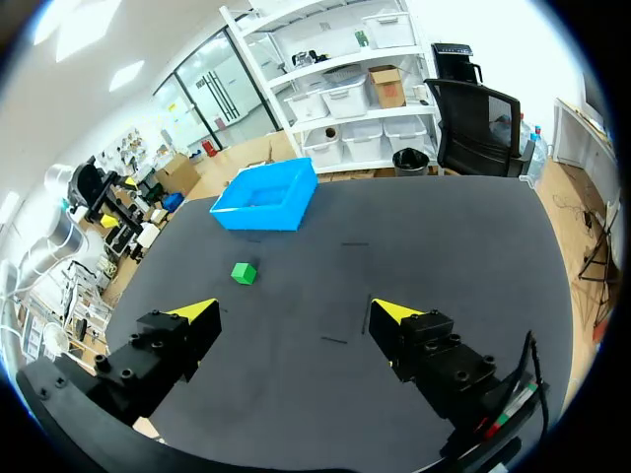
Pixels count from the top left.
- How far from the camera would you say the spot at (352,238) is, in centimeters?
- 35.0 centimeters
- what is distance of the box at (245,272) to the camera
Give it in centimeters.
- 35.5 centimeters
- The spot at (346,253) vs the spot at (395,114): is the first one nearer the camera? Write 1 for yes and 0 for no.
- 1
- Camera-to-spot at (390,108) range, in centimeters?
- 109.0 centimeters
- I'd like the distance from the camera to the spot at (306,93). Give it in centimeters.
- 122.4 centimeters
- From the camera, how far is the spot at (379,313), in centimeters?
- 9.8 centimeters
- i need the depth for the spot at (216,228)
Give it in centimeters.
- 54.8 centimeters
- Taking depth into account, what's the distance between the box at (245,272) and the spot at (306,93), in centimeters?
- 135.0 centimeters
